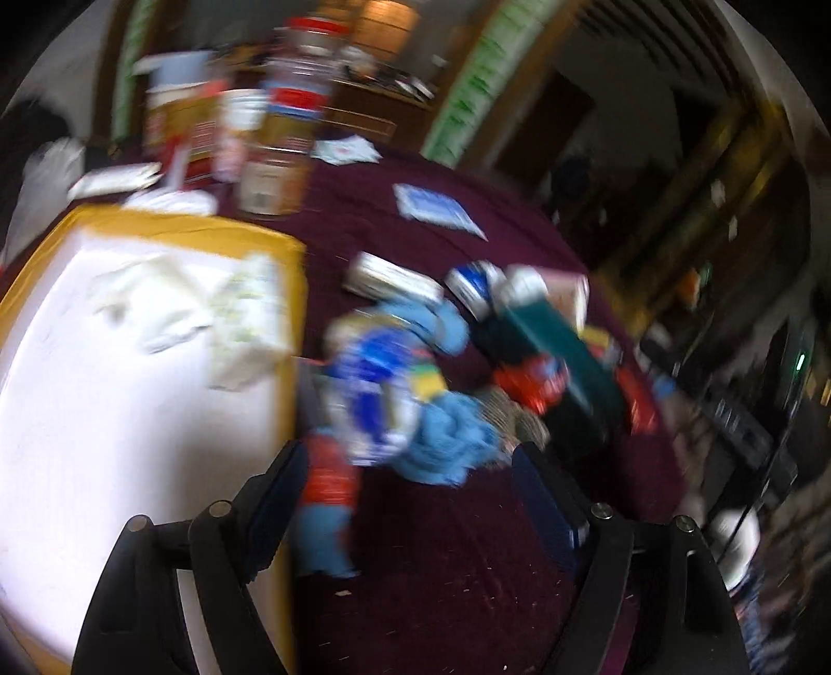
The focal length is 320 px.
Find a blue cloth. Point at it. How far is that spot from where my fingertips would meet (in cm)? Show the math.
Where the fingertips would meet: pixel (410, 440), depth ≈ 13.1 cm
Blue cloth: pixel (454, 441), depth ≈ 17.8 cm
Ahead = object depth - fingertip depth = 17.8 - 13.1 = 4.7 cm
Right of the fingertips ≈ 2.6 cm
Down from the fingertips ≈ 1.3 cm
Distance = sqrt(ahead^2 + right^2 + down^2) = sqrt(4.7^2 + 2.6^2 + 1.3^2) = 5.5 cm
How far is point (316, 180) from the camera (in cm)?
37.4
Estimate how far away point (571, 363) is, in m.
0.26
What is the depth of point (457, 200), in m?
0.54
